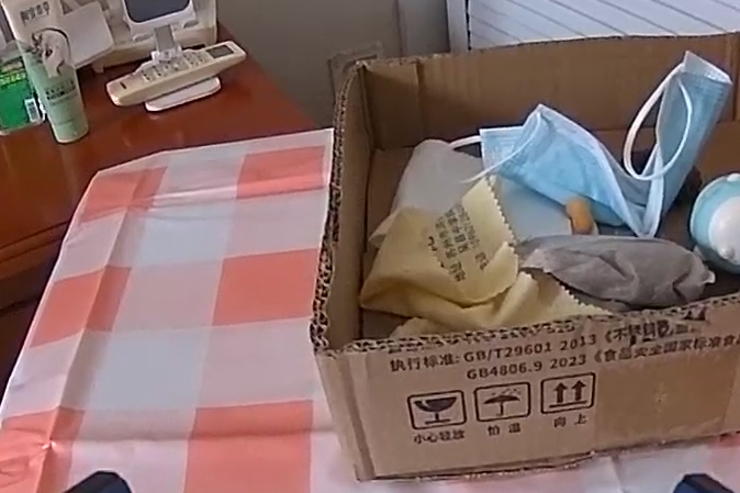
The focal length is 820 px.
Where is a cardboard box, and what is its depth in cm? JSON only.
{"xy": [457, 403], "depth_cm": 29.6}
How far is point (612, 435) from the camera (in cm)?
31.4
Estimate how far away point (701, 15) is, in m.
0.688
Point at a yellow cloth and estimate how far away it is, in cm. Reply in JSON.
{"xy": [445, 269], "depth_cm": 35.8}
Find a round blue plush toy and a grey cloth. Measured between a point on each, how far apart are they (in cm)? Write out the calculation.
Round blue plush toy: pixel (738, 220), depth: about 34.6 cm
Grey cloth: pixel (628, 269), depth: about 33.5 cm
Difference across the image: about 6.0 cm
Depth difference = 34.6 - 33.5 = 1.1 cm
Total distance = sqrt(difference across the image^2 + depth difference^2) = sqrt(6.0^2 + 1.1^2) = 6.1 cm
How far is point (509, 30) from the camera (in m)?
1.001
